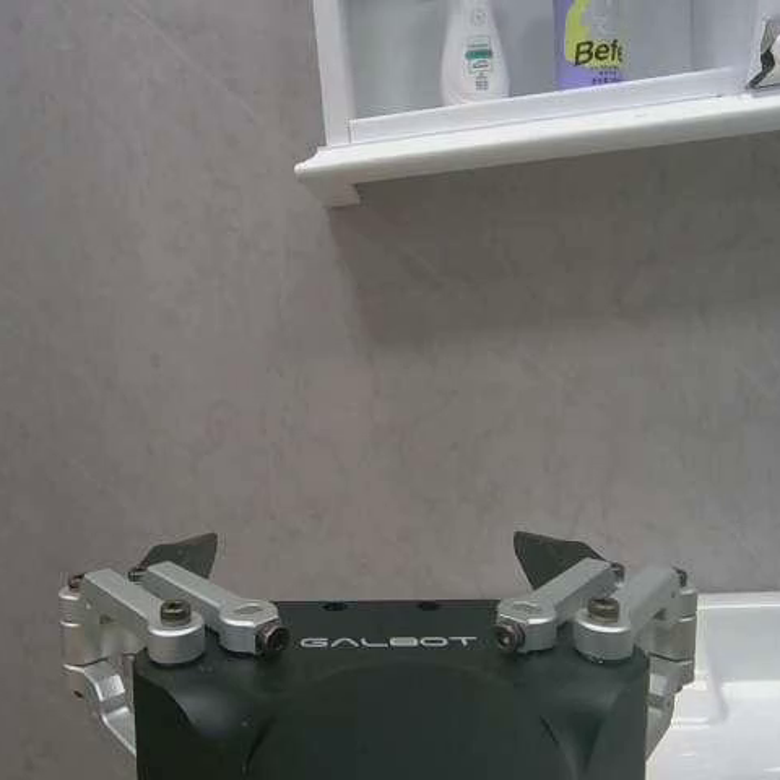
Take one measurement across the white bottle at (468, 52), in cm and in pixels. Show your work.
True span: about 4.1 cm
Edges: (444, 52), (502, 52)
Span in pixels = 502 - 444 = 58 px
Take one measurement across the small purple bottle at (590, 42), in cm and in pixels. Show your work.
True span: about 4.4 cm
Edges: (556, 44), (622, 42)
Span in pixels = sqrt((622 - 556)^2 + (44 - 42)^2) = 66 px
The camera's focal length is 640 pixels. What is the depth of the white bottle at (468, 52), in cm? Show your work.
Depth = focal length * true span / span in pixels = 640 * 4.1 / 58 = 45.2 cm
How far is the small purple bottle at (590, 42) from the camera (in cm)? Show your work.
Depth = focal length * true span / span in pixels = 640 * 4.4 / 66 = 42.7 cm
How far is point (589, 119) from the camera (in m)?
0.404
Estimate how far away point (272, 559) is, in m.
0.602
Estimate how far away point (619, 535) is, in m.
0.552
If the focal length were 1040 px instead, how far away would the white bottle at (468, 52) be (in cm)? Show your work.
Depth = focal length * true span / span in pixels = 1040 * 4.1 / 58 = 73.5 cm
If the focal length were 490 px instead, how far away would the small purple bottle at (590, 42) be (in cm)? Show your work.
Depth = focal length * true span / span in pixels = 490 * 4.4 / 66 = 32.7 cm
